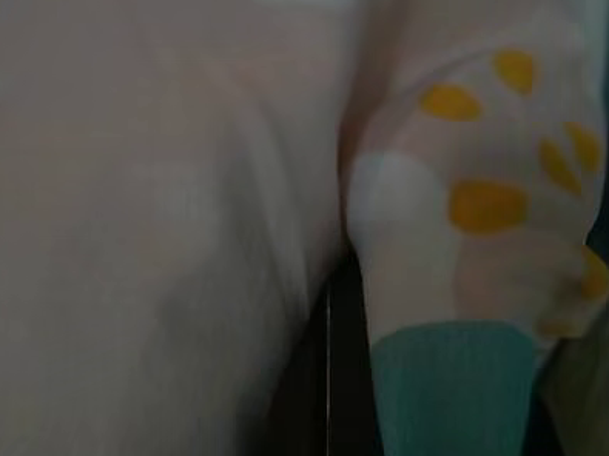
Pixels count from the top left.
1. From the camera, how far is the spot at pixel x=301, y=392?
7.2 centimeters
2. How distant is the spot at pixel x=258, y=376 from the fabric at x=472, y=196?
3.8 centimeters
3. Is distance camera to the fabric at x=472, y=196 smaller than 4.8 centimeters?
no
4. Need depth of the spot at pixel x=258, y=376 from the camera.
8.0 centimeters
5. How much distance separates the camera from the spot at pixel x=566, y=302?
8.6 centimeters
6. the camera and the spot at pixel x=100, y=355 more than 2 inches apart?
yes
